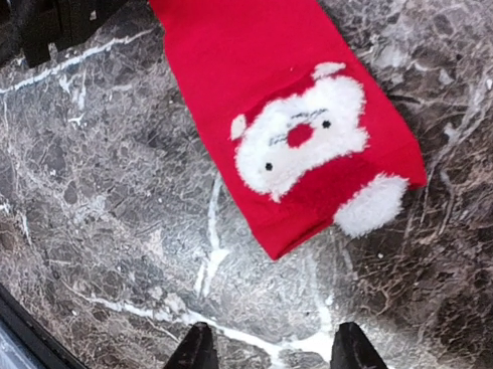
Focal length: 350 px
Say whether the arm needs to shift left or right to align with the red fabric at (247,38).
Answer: left
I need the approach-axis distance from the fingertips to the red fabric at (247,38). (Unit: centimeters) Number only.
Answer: 11.6
